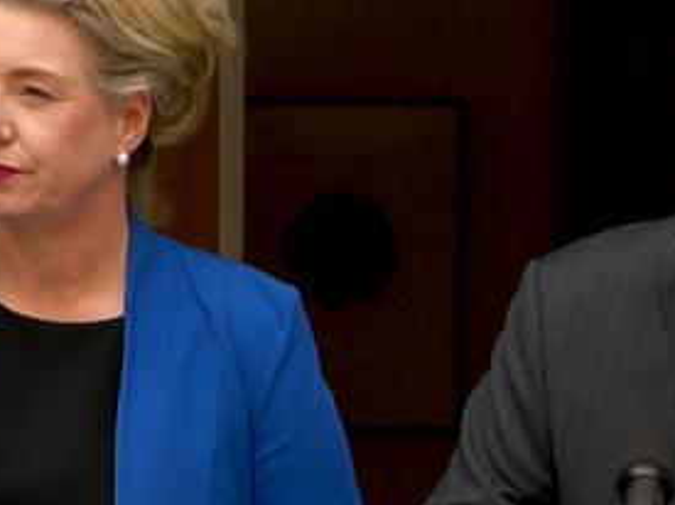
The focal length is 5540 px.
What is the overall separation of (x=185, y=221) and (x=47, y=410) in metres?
3.63

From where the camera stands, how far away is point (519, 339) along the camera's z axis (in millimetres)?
6399

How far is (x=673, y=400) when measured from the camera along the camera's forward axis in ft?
20.6

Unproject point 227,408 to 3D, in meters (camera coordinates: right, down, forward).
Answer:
(-0.13, 0.18, 6.44)

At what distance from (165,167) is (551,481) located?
11.5 feet

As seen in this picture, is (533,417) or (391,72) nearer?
(533,417)

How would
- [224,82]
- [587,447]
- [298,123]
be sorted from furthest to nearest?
[298,123]
[224,82]
[587,447]

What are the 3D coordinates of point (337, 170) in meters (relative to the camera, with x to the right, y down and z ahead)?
(0.00, -0.23, 15.39)

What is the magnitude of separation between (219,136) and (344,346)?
15.3ft

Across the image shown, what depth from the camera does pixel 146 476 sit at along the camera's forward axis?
631 centimetres

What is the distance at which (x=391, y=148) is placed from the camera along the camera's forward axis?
608 inches

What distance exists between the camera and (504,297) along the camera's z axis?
1572cm

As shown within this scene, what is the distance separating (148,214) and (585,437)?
328 cm

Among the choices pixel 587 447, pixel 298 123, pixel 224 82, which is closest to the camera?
pixel 587 447

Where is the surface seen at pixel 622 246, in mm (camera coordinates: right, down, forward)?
(338, -7, 6573)

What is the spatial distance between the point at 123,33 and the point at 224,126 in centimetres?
467

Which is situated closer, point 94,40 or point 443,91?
point 94,40

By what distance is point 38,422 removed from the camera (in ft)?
21.0

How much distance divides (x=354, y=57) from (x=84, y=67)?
919 centimetres

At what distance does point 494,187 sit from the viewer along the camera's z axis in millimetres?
15590

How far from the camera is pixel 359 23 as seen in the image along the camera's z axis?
15.5 metres

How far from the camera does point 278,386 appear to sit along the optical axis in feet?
21.3

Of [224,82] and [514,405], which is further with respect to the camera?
[224,82]
